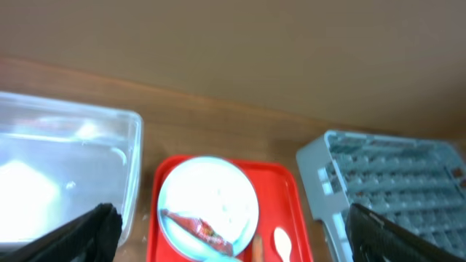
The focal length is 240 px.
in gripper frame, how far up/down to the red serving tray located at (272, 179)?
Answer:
24.7 centimetres down
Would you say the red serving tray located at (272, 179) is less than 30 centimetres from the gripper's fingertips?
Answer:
no
